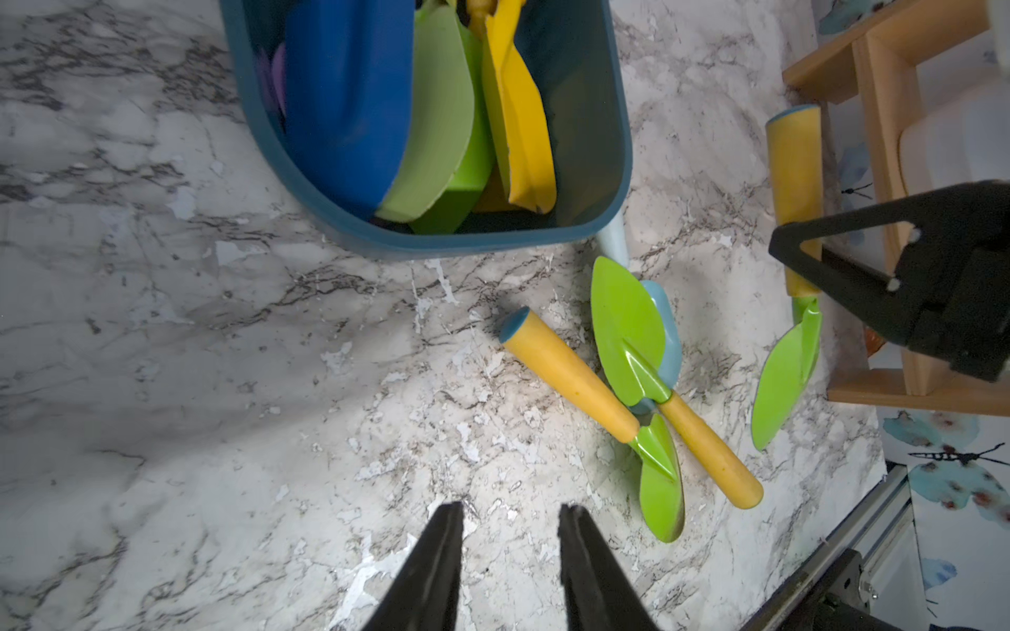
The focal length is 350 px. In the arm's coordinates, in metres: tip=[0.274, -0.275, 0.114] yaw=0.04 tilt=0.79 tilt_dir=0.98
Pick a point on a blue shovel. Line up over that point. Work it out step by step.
Blue shovel: at (350, 99)
Where the gripper would land: (409, 452)
Error right in the image ≈ -0.041 m
Error up in the image ≈ 0.140 m
Image right, in the arm's axes = (cos(yaw), sin(yaw)) = (cos(0.04), sin(0.04)) = (0.999, 0.040)
Image up, in the arm's axes = (-sin(yaw), cos(yaw)) = (-0.040, 0.999)
Move = error right × image right + error up × image up = -0.041 × (0.999, 0.040) + 0.140 × (-0.040, 0.999) = (-0.047, 0.138) m
New position = tip + move = (0.274, -0.275) + (-0.047, 0.138) = (0.227, -0.137) m
Distance to move = √((-0.047)² + 0.138²) = 0.146 m
Lined up before moving (within 0.02 m)? 0.146 ≥ 0.02, so no
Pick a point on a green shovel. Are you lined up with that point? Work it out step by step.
Green shovel: at (443, 126)
Where the gripper would land: (409, 452)
Error right in the image ≈ -0.007 m (measured parallel to the ground, though from here the point appears right of the landing spot)
Error up in the image ≈ 0.132 m
Image right, in the arm's axes = (cos(yaw), sin(yaw)) = (cos(0.04), sin(0.04)) = (0.999, 0.040)
Image up, in the arm's axes = (-sin(yaw), cos(yaw)) = (-0.040, 0.999)
Move = error right × image right + error up × image up = -0.007 × (0.999, 0.040) + 0.132 × (-0.040, 0.999) = (-0.012, 0.132) m
New position = tip + move = (0.274, -0.275) + (-0.012, 0.132) = (0.262, -0.143) m
Distance to move = √((-0.012)² + 0.132²) = 0.133 m
Lined up (within 0.02 m)? 0.133 ≥ 0.02, so no
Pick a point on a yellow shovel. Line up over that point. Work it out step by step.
Yellow shovel: at (518, 121)
Where the gripper would land: (409, 452)
Error right in the image ≈ 0.045 m
Error up in the image ≈ 0.168 m
Image right, in the arm's axes = (cos(yaw), sin(yaw)) = (cos(0.04), sin(0.04)) = (0.999, 0.040)
Image up, in the arm's axes = (-sin(yaw), cos(yaw)) = (-0.040, 0.999)
Move = error right × image right + error up × image up = 0.045 × (0.999, 0.040) + 0.168 × (-0.040, 0.999) = (0.038, 0.170) m
New position = tip + move = (0.274, -0.275) + (0.038, 0.170) = (0.312, -0.105) m
Distance to move = √(0.038² + 0.170²) = 0.174 m
Lined up before moving (within 0.02 m)? 0.174 ≥ 0.02, so no
